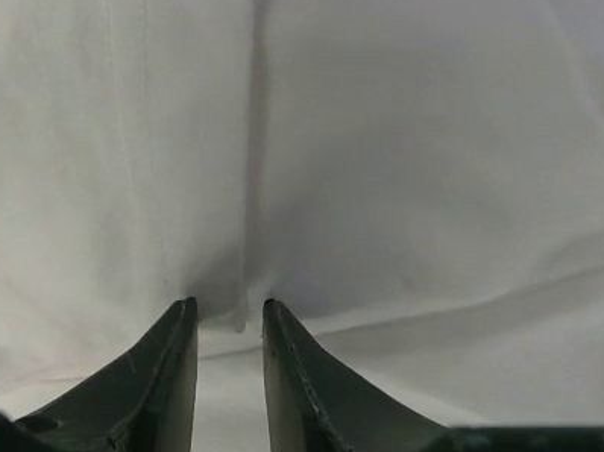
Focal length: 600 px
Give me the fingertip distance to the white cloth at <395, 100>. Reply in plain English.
The separation between the fingertips and the white cloth at <395, 100> measures 6.5 cm.

